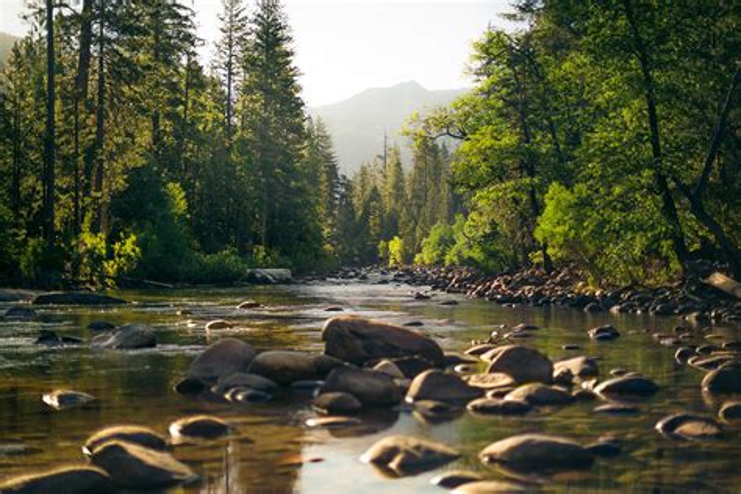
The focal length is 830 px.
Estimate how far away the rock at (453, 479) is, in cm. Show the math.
Opposite edges: (430, 481), (482, 477)
Real size ≈ 35.9 cm
Apparent size = sqrt((482 - 430)^2 + (481 - 477)^2) = 52 px
Depth = focal length * real size / apparent size = 830 * 35.9 / 52 = 573.0 cm
